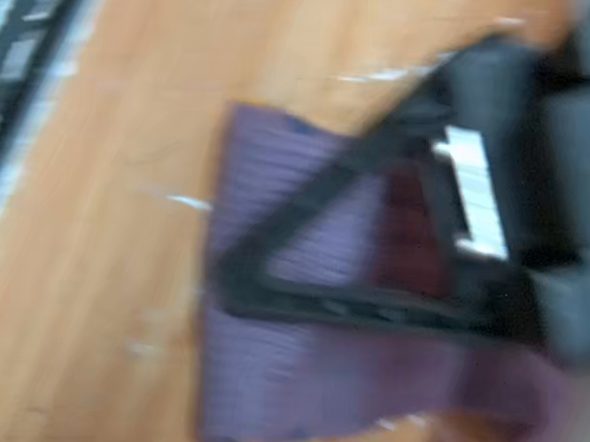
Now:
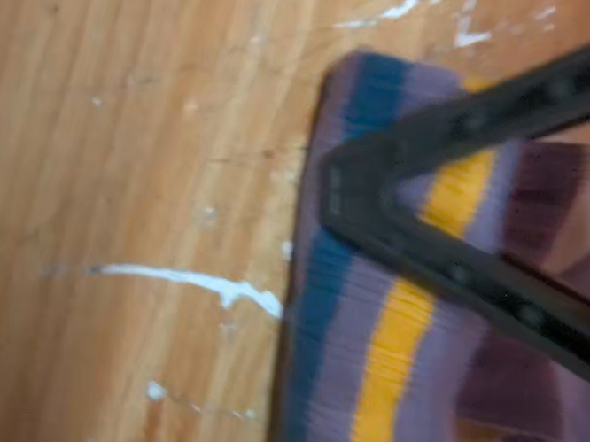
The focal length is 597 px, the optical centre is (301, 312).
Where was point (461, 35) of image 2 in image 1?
hidden
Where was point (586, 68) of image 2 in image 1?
moved
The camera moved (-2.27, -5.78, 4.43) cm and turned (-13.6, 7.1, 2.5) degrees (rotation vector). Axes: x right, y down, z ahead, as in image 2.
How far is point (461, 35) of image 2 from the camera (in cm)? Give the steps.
In image 1: hidden, so can't triangulate
Estimated depth ≈ 16.2 cm
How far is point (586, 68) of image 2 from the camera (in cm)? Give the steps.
In image 1: it moved, so can't triangulate
Estimated depth ≈ 9.5 cm
